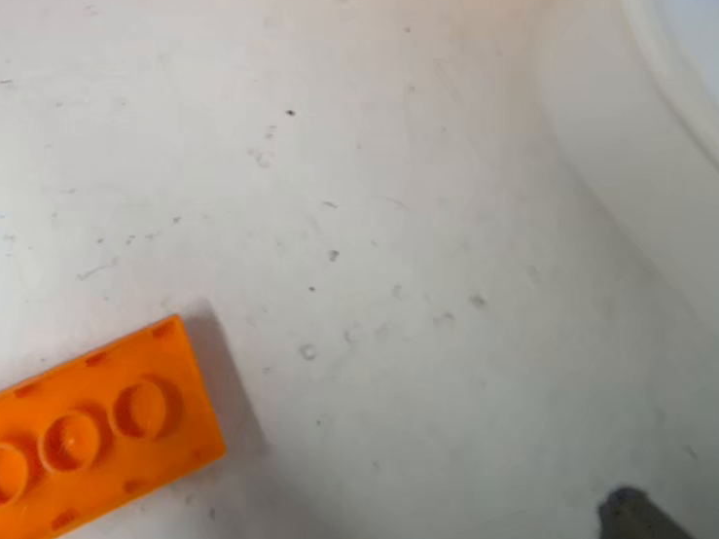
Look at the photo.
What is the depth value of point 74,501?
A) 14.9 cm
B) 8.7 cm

A

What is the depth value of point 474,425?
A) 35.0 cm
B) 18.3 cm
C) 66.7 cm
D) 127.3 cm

B

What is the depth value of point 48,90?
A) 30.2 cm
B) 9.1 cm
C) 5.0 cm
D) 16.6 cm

D

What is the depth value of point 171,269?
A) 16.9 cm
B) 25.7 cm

A

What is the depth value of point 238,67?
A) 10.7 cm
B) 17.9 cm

B

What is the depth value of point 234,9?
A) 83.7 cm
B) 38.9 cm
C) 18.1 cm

C

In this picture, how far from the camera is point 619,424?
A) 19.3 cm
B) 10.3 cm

A

